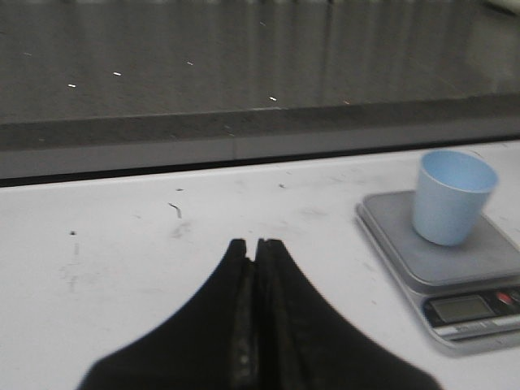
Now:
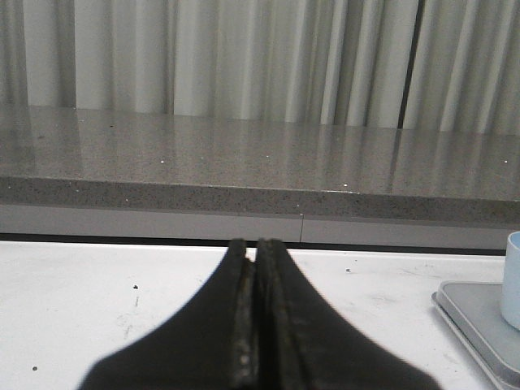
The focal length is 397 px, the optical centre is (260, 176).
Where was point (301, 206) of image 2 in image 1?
[231, 127]
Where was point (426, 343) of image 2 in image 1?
[348, 252]
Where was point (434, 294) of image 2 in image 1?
[357, 206]
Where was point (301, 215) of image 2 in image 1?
[231, 135]
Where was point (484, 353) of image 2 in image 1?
[395, 262]
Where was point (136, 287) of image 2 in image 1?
[72, 233]
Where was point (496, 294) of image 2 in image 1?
[410, 204]
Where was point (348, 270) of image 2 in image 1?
[281, 185]
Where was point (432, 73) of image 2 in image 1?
out of view
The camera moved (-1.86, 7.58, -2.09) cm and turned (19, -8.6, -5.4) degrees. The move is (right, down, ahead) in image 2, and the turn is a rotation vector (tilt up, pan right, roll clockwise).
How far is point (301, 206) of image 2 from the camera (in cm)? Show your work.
In image 1: (231, 127)
Lens distortion: small
Corrected for the turn = (231, 127) rotated by (-19, 8.6, 5.4) degrees = (290, 260)
Parallax in y = 260 - 206 = 54 px
Pixels from centre = 260 - 176 = 84 px
Depth = (focal length × move down - pixels from centre × move ahead) / parallax = (397 × 7.58 - 84 × (-2.09)) / 54 = (3009.26 - (-175.56)) / 54 = 3184.82 / 54 = 59.0 cm
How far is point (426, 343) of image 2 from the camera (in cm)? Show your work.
In image 1: (348, 252)
Lens distortion: small
Corrected for the turn = (348, 252) rotated by (-19, 8.6, 5.4) degrees = (415, 425)
Parallax in y = 425 - 343 = 82 px
Pixels from centre = 425 - 176 = 249 px
Depth = (focal length × move down - pixels from centre × move ahead) / parallax = (397 × 7.58 - 249 × (-2.09)) / 82 = (3009.26 - (-520.41)) / 82 = 3529.67 / 82 = 43.0 cm
